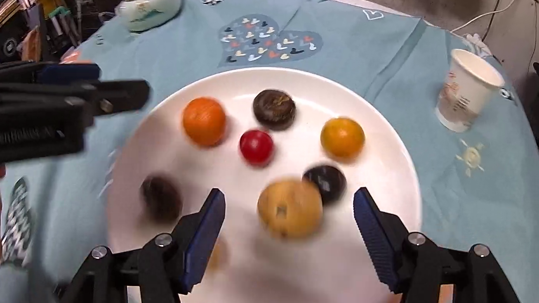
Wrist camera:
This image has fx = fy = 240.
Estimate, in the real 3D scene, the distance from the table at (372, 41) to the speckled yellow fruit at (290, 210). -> 31 cm.
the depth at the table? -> 35 cm.
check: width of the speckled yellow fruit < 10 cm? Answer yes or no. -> Yes.
